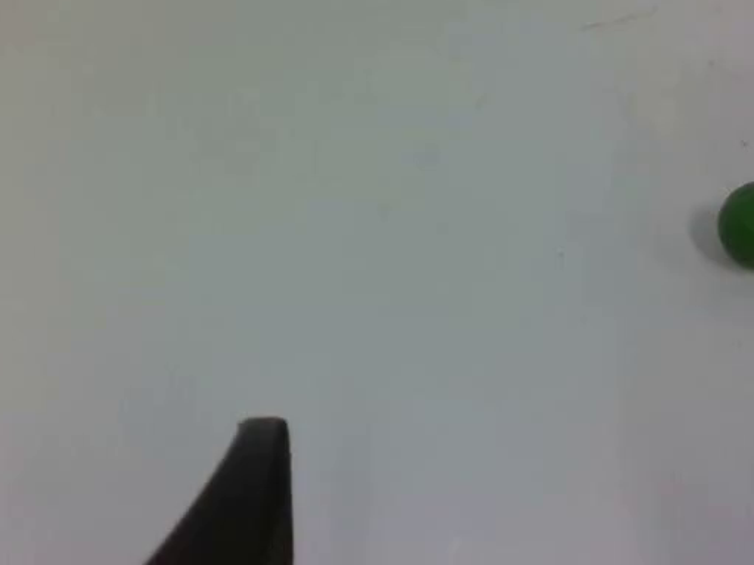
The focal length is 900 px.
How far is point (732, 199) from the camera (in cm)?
46.2
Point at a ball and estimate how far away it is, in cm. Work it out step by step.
Pixel: (750, 223)
Endpoints: (747, 183), (747, 269)
Apparent size = 269 - 183 = 86 px
Physical size ≈ 4.4 cm
Depth = focal length × physical size / apparent size = 900 × 4.4 / 86 = 46.0 cm
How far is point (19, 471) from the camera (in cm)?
41.7
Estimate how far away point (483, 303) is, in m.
0.47
